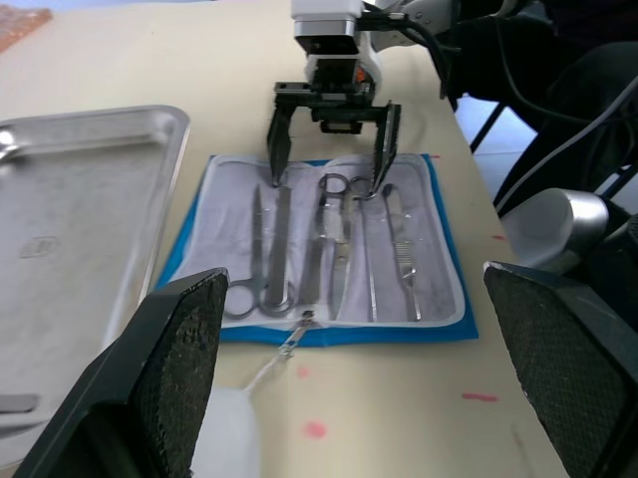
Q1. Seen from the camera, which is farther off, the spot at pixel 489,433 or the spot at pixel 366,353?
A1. the spot at pixel 366,353

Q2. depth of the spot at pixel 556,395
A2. 2.9 inches

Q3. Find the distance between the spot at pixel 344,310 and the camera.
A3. 8.7 inches

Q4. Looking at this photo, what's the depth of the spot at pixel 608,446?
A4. 2.4 inches

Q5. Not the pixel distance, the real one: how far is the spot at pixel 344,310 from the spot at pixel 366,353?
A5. 1.1 inches

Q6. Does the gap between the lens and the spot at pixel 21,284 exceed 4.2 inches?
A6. yes

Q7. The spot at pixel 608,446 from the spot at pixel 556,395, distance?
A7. 0.5 inches

